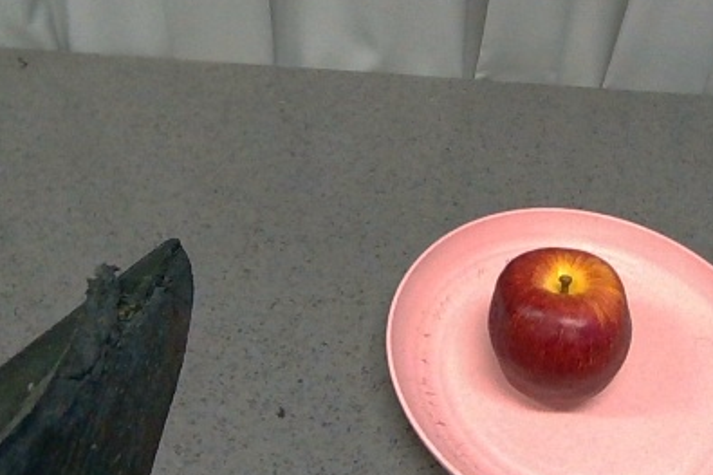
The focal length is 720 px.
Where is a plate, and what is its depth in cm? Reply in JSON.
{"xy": [677, 450], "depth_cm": 37.9}
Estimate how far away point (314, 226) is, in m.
0.523
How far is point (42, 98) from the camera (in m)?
0.653
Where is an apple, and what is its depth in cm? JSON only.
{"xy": [556, 318], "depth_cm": 36.2}
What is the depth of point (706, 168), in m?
0.615
